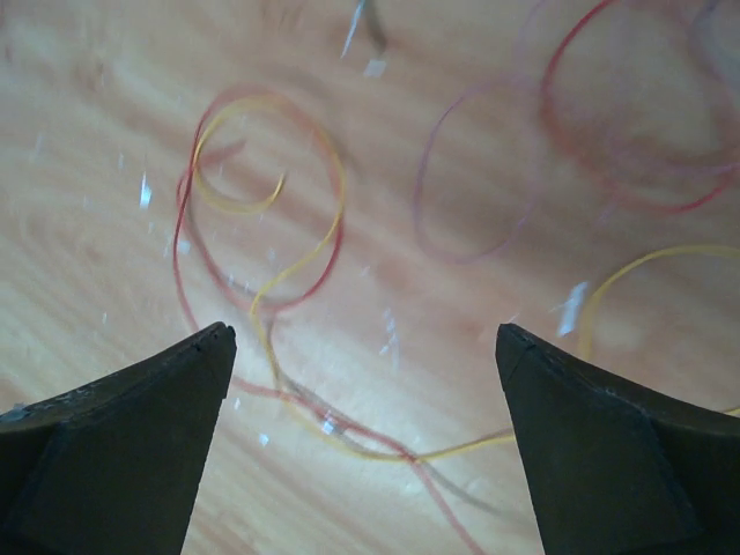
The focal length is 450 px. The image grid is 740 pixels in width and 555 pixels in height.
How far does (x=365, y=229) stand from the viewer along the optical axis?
0.240 metres

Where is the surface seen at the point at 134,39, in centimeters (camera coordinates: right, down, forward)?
(-14.0, -14.2, 26.9)

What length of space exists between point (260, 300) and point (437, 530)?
160 millimetres

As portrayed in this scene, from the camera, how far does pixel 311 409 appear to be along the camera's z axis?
257 millimetres

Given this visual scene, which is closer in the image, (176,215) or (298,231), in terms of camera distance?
(298,231)

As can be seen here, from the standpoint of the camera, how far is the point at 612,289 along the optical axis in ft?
0.688

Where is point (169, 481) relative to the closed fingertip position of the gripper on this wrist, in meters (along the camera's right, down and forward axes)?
(-0.039, 0.028, -0.046)

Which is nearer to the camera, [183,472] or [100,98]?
[183,472]

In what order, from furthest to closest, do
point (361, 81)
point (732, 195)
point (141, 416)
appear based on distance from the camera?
1. point (361, 81)
2. point (732, 195)
3. point (141, 416)

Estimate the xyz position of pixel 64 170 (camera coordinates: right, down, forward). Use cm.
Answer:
(-19.8, -6.8, 29.2)

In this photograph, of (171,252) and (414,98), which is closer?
(414,98)

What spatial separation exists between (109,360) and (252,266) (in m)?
0.125

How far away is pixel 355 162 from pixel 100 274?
7.30 inches

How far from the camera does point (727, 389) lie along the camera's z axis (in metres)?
0.200

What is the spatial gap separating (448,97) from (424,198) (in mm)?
51

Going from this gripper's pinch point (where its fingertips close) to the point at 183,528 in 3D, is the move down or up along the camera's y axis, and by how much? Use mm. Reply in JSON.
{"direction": "down", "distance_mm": 45}

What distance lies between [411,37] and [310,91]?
59 mm

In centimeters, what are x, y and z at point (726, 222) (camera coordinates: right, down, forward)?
(15.8, -2.3, 19.5)

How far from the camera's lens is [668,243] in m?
0.202

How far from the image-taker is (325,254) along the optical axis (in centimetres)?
24.7

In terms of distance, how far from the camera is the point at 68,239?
295mm

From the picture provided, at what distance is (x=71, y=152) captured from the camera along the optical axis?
0.949 ft

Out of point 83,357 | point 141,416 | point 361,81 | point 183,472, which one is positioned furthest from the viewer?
point 83,357

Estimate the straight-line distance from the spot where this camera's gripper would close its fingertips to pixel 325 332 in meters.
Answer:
0.104

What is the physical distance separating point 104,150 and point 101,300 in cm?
9.6

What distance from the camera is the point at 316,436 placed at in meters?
0.258

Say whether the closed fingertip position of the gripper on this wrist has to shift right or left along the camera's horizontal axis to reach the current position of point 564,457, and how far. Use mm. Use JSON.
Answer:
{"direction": "right", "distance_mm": 51}
